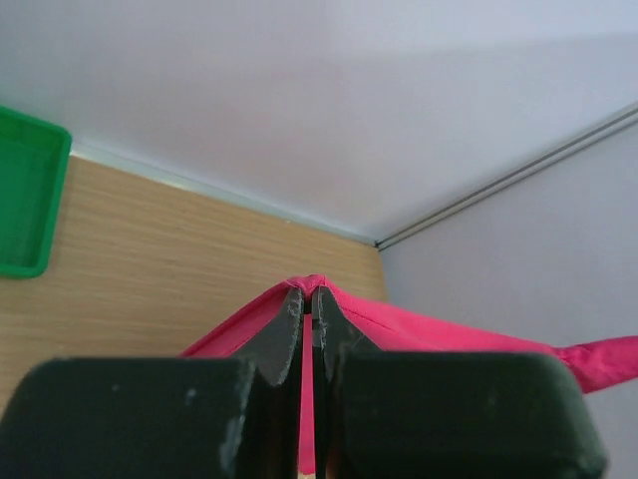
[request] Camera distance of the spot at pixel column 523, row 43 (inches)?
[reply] It's about 23.7 in away.
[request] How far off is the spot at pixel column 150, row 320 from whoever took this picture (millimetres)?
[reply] It's 629 mm away.
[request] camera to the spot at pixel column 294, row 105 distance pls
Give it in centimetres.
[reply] Somewhere near 66.6 cm.
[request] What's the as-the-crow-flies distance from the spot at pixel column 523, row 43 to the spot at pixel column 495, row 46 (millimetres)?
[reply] Around 43 mm.
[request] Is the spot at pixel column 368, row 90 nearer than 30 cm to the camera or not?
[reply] no
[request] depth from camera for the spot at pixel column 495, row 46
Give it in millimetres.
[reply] Close to 602 mm.
